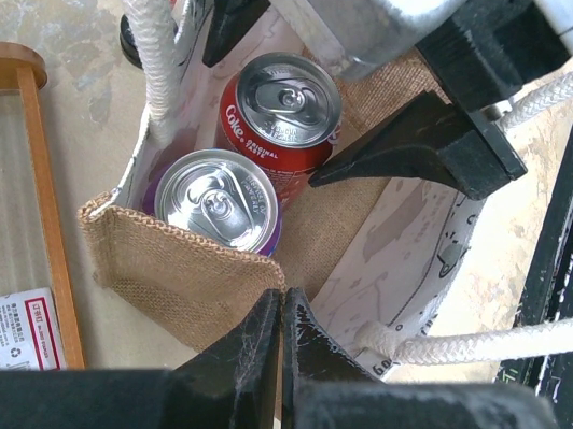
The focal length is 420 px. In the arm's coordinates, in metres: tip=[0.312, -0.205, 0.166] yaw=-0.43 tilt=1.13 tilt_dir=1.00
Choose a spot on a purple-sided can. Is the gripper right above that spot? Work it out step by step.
Purple-sided can: pixel (213, 192)
Spot straight below the gripper: (232, 323)
Gap right in the image: about -0.024 m
Gap up in the image: about 0.050 m
Image right, in the arm's axes = (cos(yaw), sin(yaw)) = (cos(-0.43), sin(-0.43)) = (0.909, -0.417)
Image up, in the arm's axes = (-sin(yaw), cos(yaw)) = (0.417, 0.909)
Move = gap right * image right + gap up * image up = -0.024 * (0.909, -0.417) + 0.050 * (0.417, 0.909) = (-0.001, 0.055) m
New position = tip + move = (0.312, -0.205) + (-0.001, 0.055) = (0.311, -0.150) m
Length of the move = sqrt((-0.001)^2 + 0.055^2) = 0.055 m
Lined up (within 0.02 m)? 0.055 >= 0.02, so no
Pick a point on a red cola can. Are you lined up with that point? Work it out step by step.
Red cola can: pixel (281, 106)
Spot straight below the gripper: (232, 323)
Gap right in the image: about 0.005 m
Gap up in the image: about 0.096 m
Image right, in the arm's axes = (cos(yaw), sin(yaw)) = (cos(-0.43), sin(-0.43)) = (0.909, -0.417)
Image up, in the arm's axes = (-sin(yaw), cos(yaw)) = (0.417, 0.909)
Move = gap right * image right + gap up * image up = 0.005 * (0.909, -0.417) + 0.096 * (0.417, 0.909) = (0.045, 0.085) m
New position = tip + move = (0.312, -0.205) + (0.045, 0.085) = (0.357, -0.120) m
Length of the move = sqrt(0.045^2 + 0.085^2) = 0.096 m
Lined up (within 0.02 m)? 0.096 >= 0.02, so no
